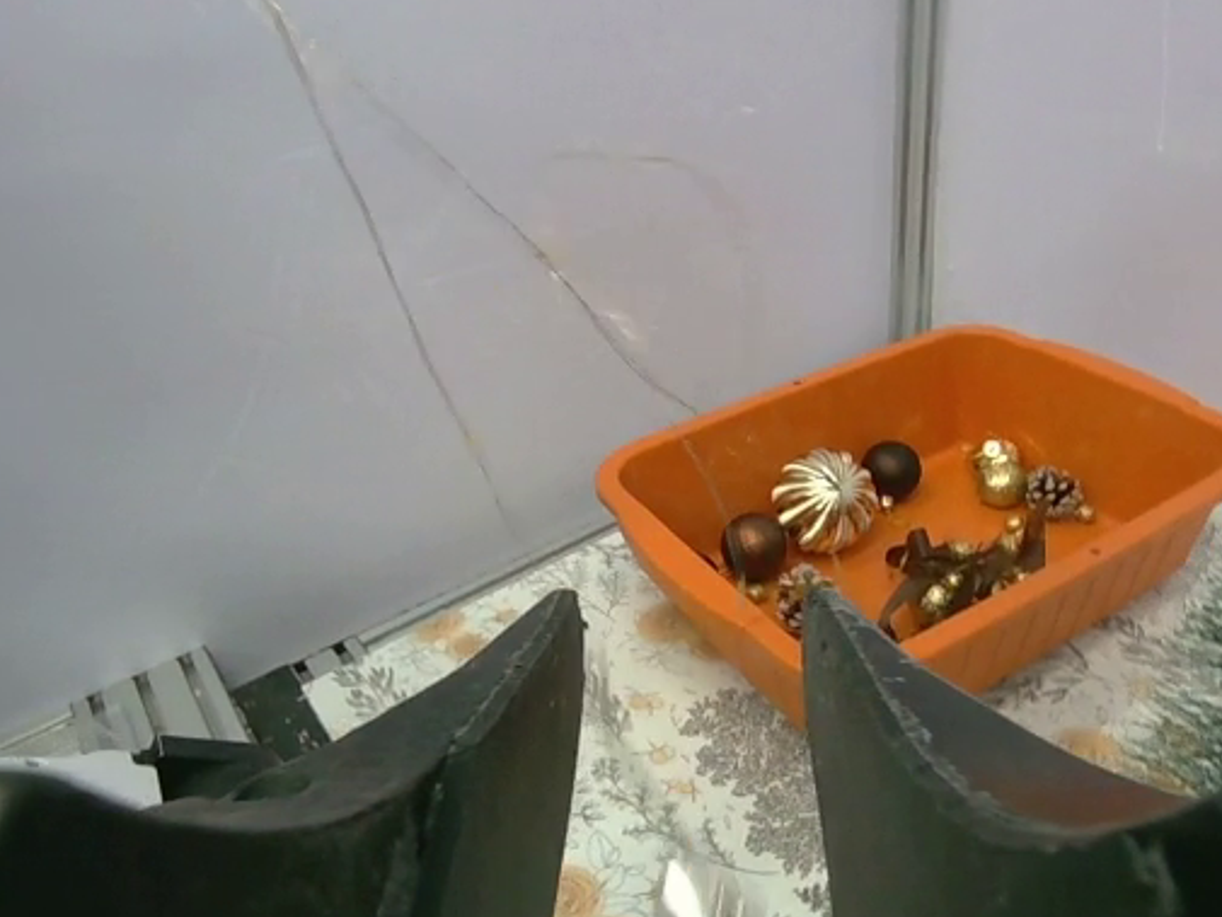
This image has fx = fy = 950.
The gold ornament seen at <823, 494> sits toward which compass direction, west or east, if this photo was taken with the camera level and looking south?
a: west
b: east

a

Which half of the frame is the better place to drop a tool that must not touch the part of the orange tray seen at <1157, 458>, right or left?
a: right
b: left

b

